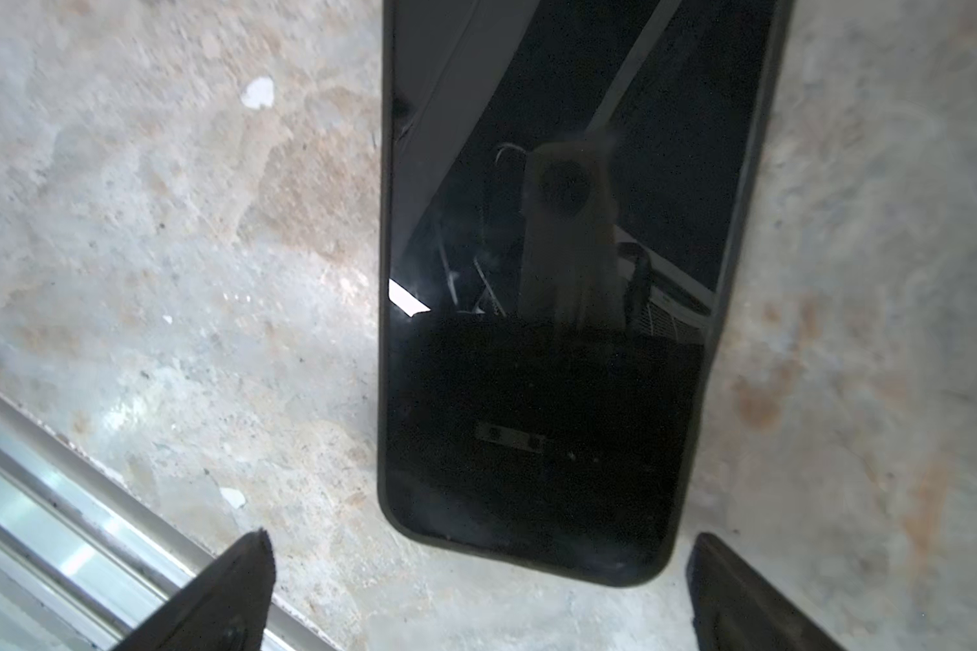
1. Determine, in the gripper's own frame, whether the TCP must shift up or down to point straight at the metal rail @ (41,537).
down
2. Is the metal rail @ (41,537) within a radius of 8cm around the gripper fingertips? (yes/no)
No
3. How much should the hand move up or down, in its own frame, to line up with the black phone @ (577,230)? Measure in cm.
up: 5.9
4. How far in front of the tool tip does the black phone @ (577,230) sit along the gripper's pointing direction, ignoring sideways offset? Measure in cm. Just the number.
3.3
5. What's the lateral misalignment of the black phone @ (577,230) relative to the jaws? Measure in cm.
right: 2.6
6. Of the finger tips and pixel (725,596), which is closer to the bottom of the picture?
Pixel (725,596)
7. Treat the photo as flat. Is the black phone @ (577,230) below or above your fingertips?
Above
